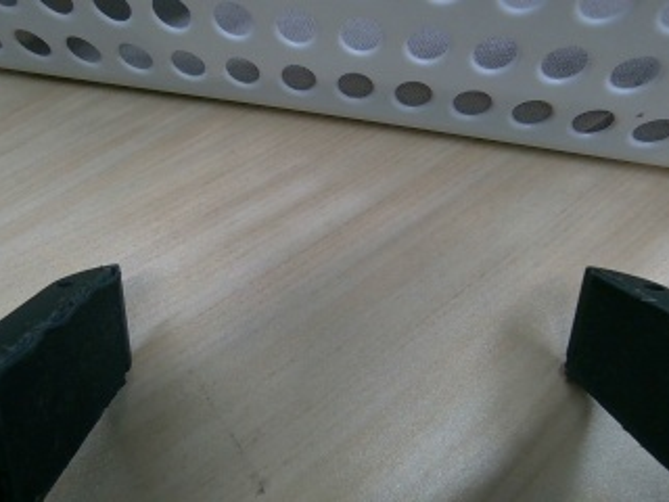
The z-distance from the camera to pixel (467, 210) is 11.7 cm.
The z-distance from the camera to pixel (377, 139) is 12.5 cm.
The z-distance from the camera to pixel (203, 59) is 11.0 cm.
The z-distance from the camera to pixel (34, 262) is 10.3 cm.
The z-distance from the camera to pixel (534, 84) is 10.2 cm.
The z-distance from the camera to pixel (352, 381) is 9.6 cm.
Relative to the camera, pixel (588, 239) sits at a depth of 11.5 cm.
